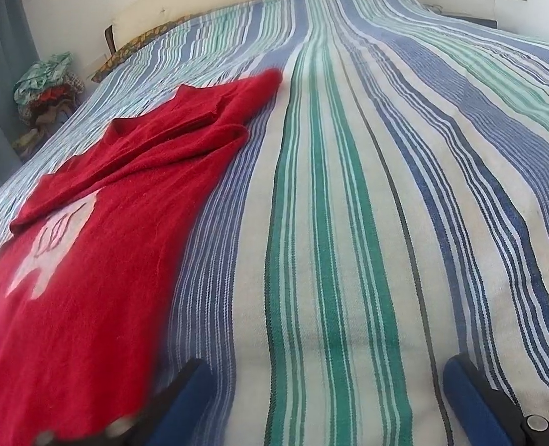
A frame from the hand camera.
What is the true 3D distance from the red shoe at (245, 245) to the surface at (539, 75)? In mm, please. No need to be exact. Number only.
not in this picture

Can you estimate how far the surface at (404, 332) is from the surface at (456, 433)? In mm, please. No need to be exact. Number only.
40

Please tell me whether the surface at (167, 273) or the surface at (222, 179) is farther from the camera.
surface at (222, 179)

Please report the distance between the lens and the red sweater at (87, 252). In mm, please. No need to be exact. Number only.
184

